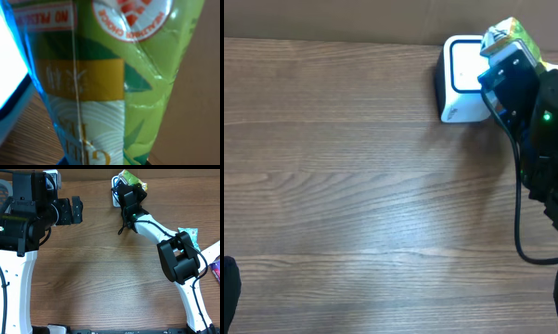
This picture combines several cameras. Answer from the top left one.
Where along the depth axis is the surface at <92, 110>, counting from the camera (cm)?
5.5 cm.
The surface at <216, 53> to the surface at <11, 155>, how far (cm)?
28.4 cm.
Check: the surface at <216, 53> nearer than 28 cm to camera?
Yes.
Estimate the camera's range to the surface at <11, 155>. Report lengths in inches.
5.7 in.
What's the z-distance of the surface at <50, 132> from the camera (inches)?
7.5 in.
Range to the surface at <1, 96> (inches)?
3.6 in.
